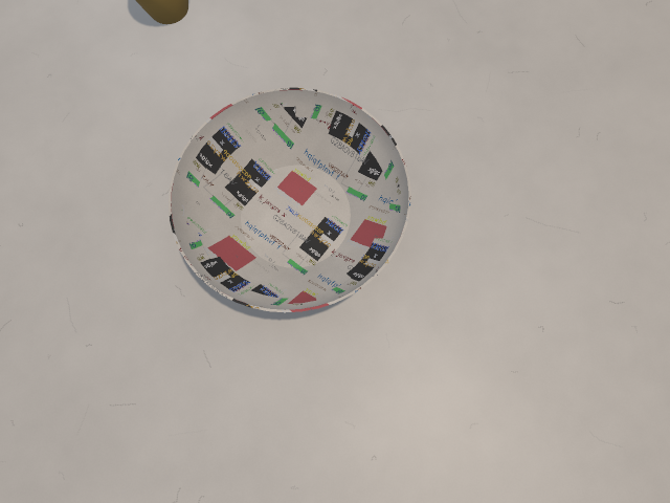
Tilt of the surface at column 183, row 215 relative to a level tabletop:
55 deg
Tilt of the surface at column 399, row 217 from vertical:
31 deg
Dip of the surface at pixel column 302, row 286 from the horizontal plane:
43 deg
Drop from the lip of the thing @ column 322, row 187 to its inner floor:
3.8cm
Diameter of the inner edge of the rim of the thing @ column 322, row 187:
14.3cm
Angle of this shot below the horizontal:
73 deg
